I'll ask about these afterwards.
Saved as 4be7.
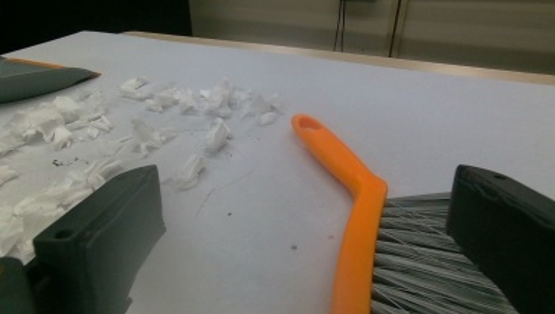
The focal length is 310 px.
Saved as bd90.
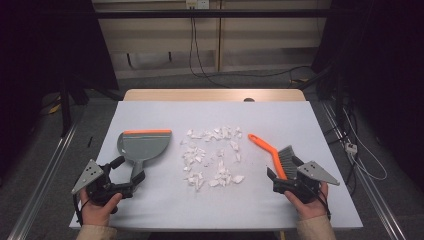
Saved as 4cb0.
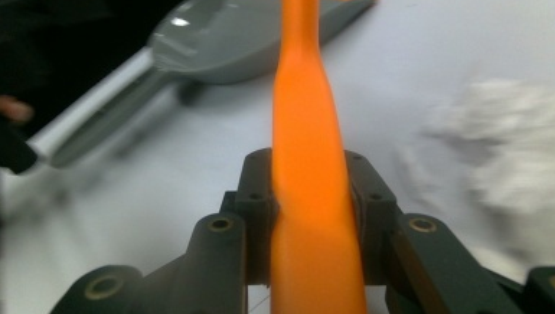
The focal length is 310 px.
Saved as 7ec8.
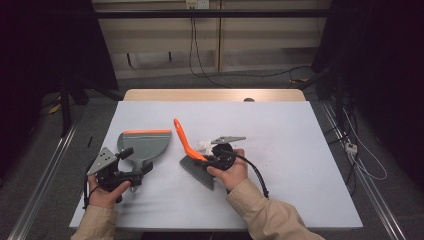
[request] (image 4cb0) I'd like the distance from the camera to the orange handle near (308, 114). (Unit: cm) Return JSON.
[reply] {"estimate_cm": 9.1}
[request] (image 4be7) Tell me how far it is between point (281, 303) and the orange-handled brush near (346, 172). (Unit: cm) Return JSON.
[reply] {"estimate_cm": 9.4}
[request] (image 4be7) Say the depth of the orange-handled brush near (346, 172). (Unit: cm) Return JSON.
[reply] {"estimate_cm": 20.5}
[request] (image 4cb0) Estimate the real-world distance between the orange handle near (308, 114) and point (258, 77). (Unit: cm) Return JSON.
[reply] {"estimate_cm": 15.8}
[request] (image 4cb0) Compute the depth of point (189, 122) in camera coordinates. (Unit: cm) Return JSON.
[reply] {"estimate_cm": 24.3}
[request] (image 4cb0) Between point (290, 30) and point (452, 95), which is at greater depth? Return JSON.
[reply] {"estimate": "point (452, 95)"}
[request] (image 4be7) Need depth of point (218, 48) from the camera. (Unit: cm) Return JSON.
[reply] {"estimate_cm": 47.9}
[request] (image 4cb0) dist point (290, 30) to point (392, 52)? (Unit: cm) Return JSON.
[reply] {"estimate_cm": 12.5}
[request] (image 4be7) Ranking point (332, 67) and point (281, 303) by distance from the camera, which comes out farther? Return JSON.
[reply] {"estimate": "point (332, 67)"}
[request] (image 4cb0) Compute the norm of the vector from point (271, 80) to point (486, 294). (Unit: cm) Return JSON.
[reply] {"estimate_cm": 20.2}
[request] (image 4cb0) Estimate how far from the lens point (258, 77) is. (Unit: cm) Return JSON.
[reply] {"estimate_cm": 23.9}
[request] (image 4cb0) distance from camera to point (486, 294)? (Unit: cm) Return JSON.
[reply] {"estimate_cm": 4.9}
